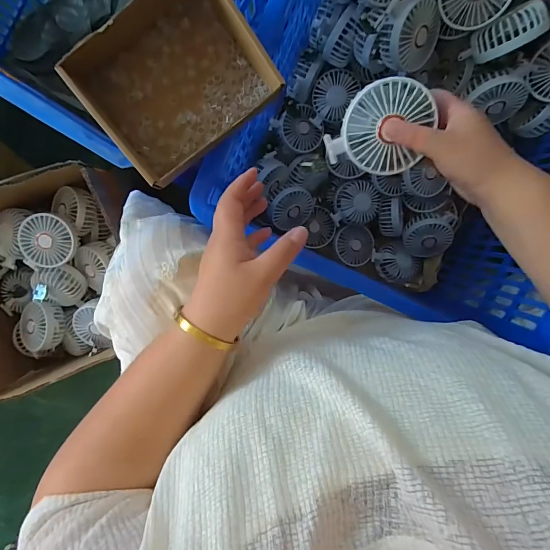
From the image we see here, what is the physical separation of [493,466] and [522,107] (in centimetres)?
58.0

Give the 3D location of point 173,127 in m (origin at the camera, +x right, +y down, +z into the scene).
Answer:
(-0.106, -0.154, 0.371)

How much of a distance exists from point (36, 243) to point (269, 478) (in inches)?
21.19

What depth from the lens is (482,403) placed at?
0.242m

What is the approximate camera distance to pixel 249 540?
0.209 m

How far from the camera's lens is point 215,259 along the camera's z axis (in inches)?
11.60

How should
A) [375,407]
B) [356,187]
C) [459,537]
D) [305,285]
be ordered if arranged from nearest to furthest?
1. [459,537]
2. [375,407]
3. [305,285]
4. [356,187]

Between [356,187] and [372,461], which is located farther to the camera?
[356,187]

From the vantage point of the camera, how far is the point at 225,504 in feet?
0.727

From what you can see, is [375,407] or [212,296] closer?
[375,407]

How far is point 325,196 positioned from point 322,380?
20.96 inches

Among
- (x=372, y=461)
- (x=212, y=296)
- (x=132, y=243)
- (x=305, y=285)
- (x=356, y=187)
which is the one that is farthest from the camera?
(x=356, y=187)

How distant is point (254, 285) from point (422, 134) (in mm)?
210

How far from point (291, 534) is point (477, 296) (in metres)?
0.522

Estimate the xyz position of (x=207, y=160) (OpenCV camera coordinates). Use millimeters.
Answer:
(-74, -124, 391)

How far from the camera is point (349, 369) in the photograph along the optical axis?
29.3 cm

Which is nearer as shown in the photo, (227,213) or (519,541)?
(519,541)

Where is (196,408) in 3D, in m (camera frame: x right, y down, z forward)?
(-0.069, 0.116, 0.318)

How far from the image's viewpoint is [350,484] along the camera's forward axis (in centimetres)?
22.3

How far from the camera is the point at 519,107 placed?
55.3cm

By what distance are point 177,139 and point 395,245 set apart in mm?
505

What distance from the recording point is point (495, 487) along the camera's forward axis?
0.209 metres

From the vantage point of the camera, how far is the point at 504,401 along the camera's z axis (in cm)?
24.2
